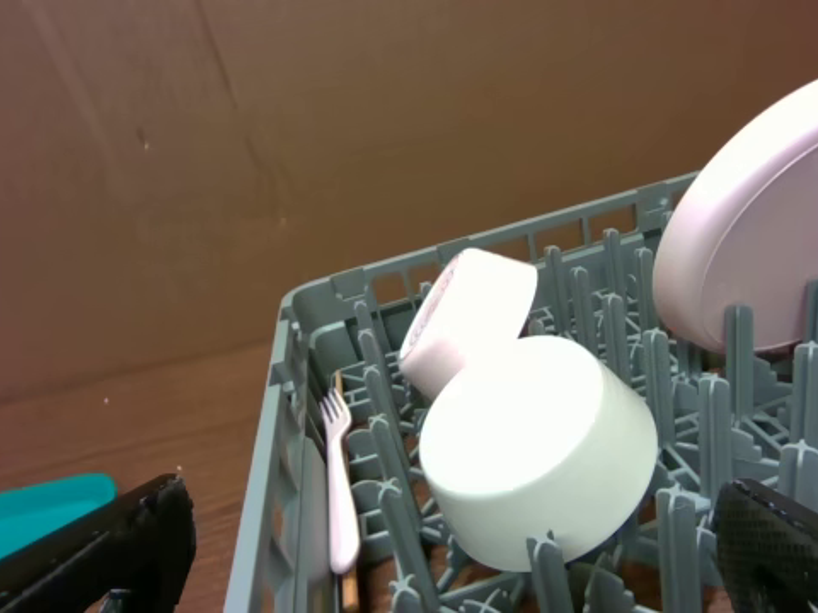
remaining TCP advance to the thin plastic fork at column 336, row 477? 0.189 m more.
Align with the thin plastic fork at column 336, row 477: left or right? Easy: left.
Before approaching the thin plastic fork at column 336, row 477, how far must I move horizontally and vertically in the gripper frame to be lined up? Move the gripper 0.072 m to the left and 0.164 m down.
